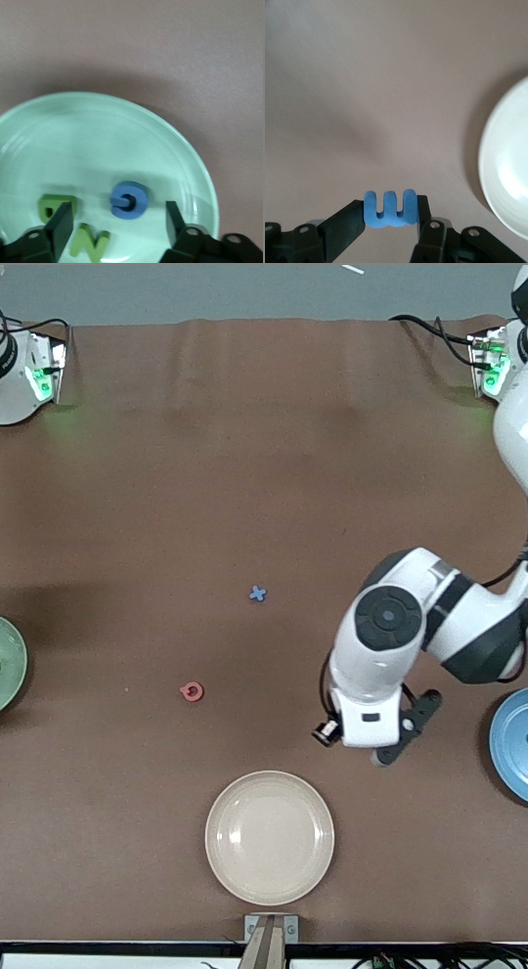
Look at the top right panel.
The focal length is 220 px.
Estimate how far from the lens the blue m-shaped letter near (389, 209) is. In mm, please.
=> Maybe 144 millimeters.
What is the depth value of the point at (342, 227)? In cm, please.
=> Around 12.0 centimeters.
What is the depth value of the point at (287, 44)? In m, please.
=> Depth: 0.229 meters.
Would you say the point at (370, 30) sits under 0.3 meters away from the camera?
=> Yes.
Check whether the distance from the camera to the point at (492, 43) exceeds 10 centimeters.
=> Yes.
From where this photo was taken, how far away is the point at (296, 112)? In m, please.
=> Looks like 0.236 meters.
